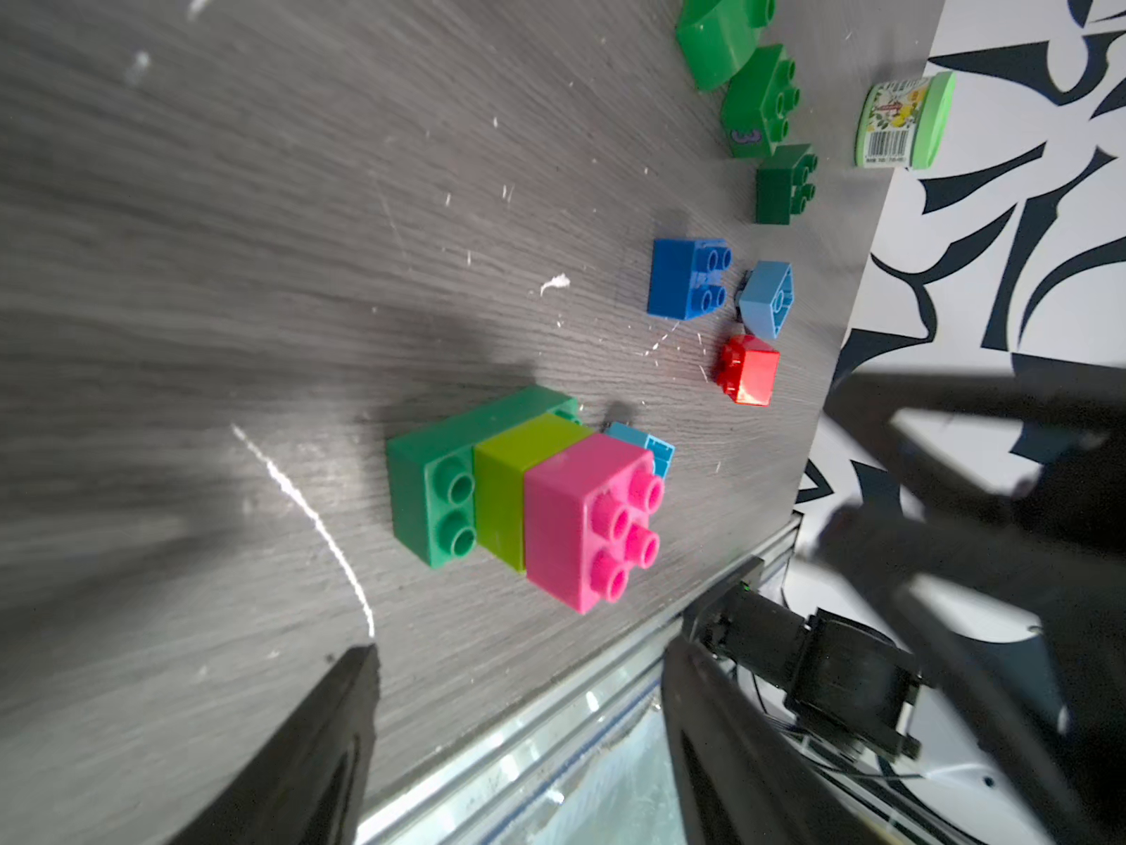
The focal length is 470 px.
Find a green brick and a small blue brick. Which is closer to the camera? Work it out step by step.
Green brick: at (510, 453), depth ≈ 12.7 cm
Small blue brick: at (688, 294), depth ≈ 20.4 cm
Comparison: 12.7 < 20.4
Closer: green brick
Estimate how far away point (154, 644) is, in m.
0.10
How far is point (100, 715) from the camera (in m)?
0.10
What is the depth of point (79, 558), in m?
0.09
